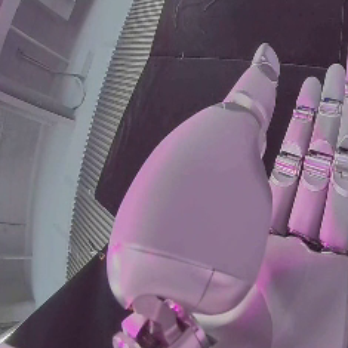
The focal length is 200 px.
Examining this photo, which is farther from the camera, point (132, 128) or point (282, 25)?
point (132, 128)

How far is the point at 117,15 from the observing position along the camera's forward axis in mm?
1446

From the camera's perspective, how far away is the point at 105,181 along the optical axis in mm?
1178

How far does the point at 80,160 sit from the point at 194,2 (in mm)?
1200

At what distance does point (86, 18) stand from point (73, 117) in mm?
737

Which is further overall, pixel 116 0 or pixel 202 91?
pixel 116 0

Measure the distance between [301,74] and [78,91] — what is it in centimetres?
170.7

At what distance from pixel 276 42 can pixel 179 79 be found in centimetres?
47.0

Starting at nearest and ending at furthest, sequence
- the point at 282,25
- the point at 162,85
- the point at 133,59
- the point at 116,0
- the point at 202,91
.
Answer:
the point at 282,25
the point at 202,91
the point at 162,85
the point at 133,59
the point at 116,0

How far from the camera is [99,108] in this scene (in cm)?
142.9

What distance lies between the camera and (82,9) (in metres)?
1.659

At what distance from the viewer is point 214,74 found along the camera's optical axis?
796mm

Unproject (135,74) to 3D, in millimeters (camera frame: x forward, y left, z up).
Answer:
(1181, 255, 465)

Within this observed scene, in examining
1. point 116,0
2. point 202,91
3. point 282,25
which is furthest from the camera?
point 116,0

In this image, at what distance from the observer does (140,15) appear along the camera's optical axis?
126.0cm

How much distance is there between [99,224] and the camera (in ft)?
4.241

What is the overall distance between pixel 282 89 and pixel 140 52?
0.919 metres

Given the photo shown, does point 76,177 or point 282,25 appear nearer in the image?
point 282,25

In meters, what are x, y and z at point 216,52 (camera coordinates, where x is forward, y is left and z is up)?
(0.793, -0.171, 0.424)

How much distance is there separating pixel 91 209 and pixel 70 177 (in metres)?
0.396

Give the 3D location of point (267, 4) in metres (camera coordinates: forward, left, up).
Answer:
(0.640, -0.359, 0.567)

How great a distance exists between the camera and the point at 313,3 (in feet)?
1.663

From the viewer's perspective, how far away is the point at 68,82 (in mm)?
1724
